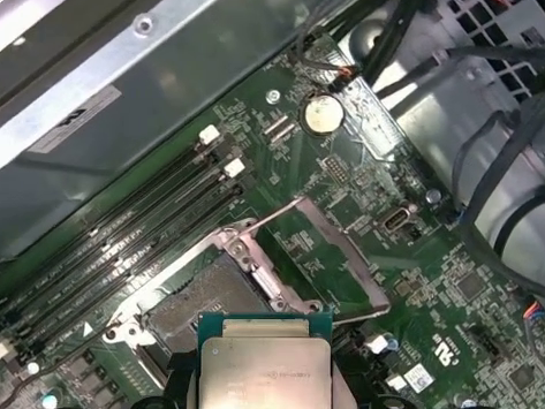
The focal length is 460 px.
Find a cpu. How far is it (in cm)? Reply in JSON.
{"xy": [265, 396], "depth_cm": 14.3}
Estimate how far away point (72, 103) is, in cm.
9.4
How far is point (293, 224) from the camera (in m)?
0.245
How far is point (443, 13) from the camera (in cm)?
25.5
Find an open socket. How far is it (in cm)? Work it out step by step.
Location: (206, 300)
Endpoints: (164, 347), (249, 280)
Size in the image = √((249 - 164)² + (347 - 280)²) = 108 px
Real size ≈ 5.8 cm
Distance = focal length × real size / size in the image = 460 × 5.8 / 108 = 24.7 cm
